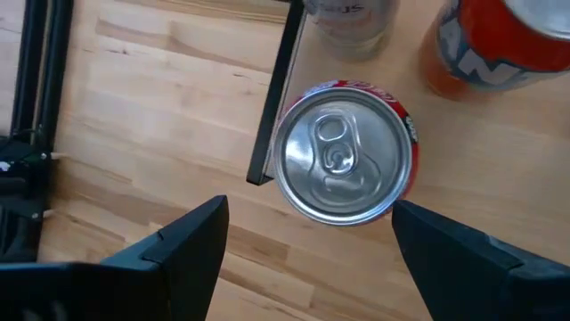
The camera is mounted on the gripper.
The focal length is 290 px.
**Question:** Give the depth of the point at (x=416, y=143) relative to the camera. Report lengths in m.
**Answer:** 0.115 m

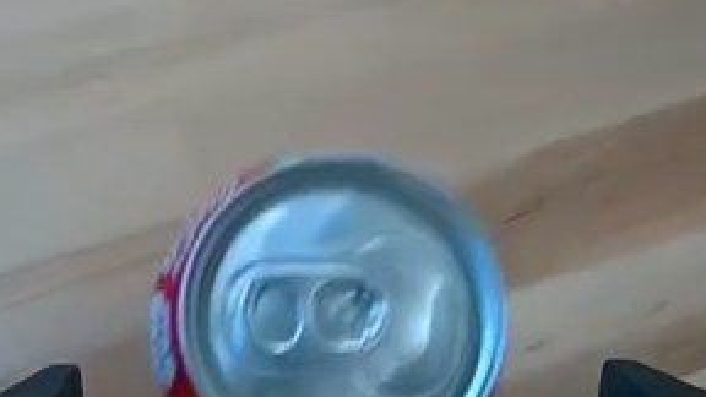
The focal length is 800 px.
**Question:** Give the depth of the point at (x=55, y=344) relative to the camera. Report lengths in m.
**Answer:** 0.237 m

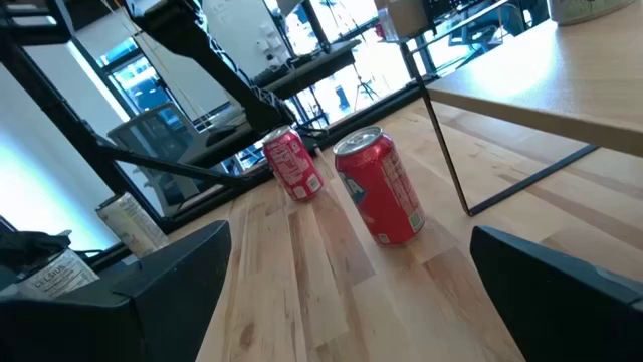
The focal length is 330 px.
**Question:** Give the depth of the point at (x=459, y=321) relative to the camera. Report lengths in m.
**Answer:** 0.256 m

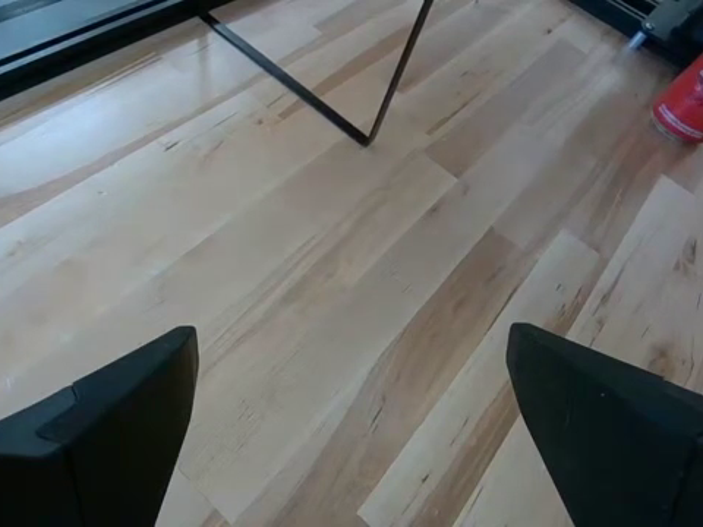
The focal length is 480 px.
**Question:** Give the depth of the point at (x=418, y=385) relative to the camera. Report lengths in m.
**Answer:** 0.297 m

